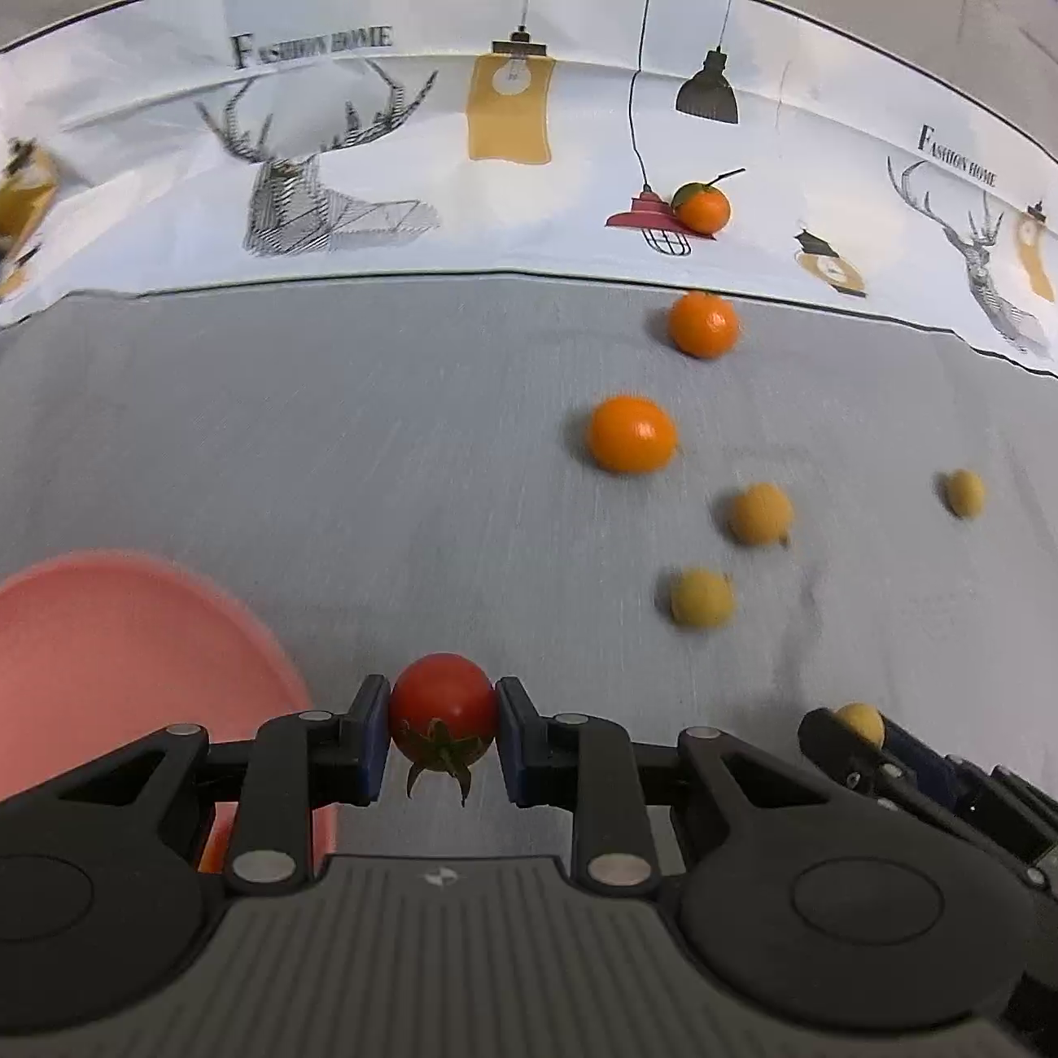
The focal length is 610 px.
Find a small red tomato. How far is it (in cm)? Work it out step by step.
Location: (441, 703)
Edges: (435, 770), (452, 653)
Size in the image = √((452 − 435)² + (770 − 653)²) = 118 px
Actual size ≈ 2.7 cm
Distance from the camera = focal length × actual size / size in the image = 610 × 2.7 / 118 = 14.0 cm
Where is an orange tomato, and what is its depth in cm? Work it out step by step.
Location: (631, 431)
Edges: (632, 395), (632, 473)
Size in the image = 473 − 395 = 78 px
Actual size ≈ 3.5 cm
Distance from the camera = focal length × actual size / size in the image = 610 × 3.5 / 78 = 27.4 cm
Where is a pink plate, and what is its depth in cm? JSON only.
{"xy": [93, 652], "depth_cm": 21.4}
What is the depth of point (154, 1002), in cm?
3.7
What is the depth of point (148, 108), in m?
0.326
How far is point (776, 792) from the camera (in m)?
0.077
